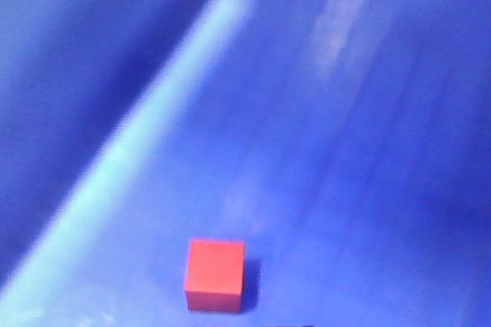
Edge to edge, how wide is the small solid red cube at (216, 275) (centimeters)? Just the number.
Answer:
3.4
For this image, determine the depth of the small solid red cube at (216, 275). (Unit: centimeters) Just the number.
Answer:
34.8
